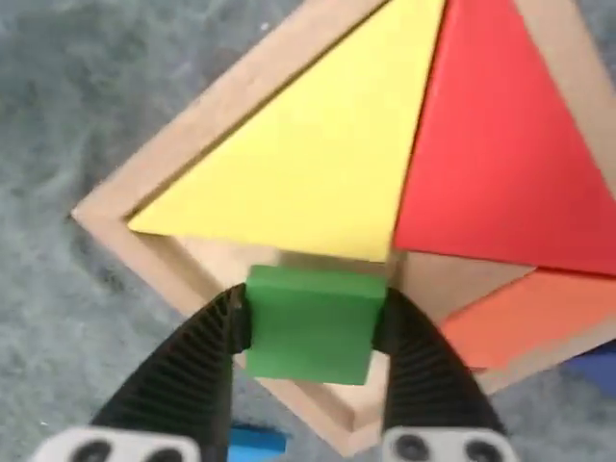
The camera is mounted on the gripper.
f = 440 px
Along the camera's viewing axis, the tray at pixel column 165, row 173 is one hundred thirteen millimetres out.
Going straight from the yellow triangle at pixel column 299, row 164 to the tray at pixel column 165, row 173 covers thirty-five millimetres.
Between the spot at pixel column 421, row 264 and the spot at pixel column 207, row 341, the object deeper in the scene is the spot at pixel column 421, row 264.
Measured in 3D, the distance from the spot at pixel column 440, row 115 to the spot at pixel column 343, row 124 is twenty-four millimetres.
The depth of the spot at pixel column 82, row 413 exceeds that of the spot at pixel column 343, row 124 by sixty-one millimetres.
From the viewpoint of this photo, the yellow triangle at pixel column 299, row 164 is one hundred ten millimetres away.
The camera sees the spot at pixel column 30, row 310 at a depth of one hundred forty-five millimetres.
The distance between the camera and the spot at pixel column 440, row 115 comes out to one hundred six millimetres.
